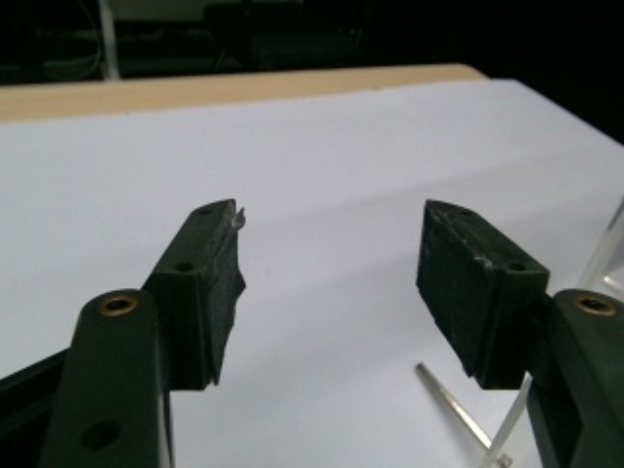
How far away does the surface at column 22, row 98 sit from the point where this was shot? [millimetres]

~426 millimetres

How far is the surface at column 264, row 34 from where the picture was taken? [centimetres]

~122.4 centimetres

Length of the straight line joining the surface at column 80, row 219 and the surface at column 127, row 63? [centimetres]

~177.1 centimetres

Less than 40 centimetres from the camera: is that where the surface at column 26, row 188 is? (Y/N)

Y

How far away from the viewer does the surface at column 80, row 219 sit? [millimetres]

~305 millimetres

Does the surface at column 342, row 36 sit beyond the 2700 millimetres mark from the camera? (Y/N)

N

